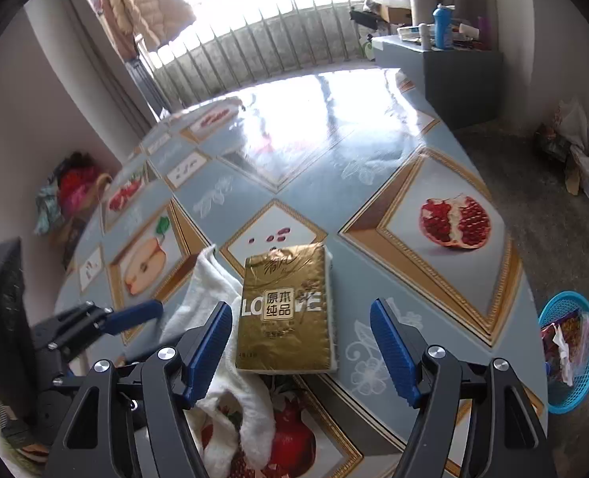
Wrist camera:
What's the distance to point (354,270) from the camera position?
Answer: 15.7 cm
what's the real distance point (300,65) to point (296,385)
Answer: 239.8 cm
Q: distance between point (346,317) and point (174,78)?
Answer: 263.7 cm
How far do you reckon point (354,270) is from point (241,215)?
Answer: 11.5 cm
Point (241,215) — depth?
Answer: 21.8 cm
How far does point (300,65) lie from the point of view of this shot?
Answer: 183.2 cm
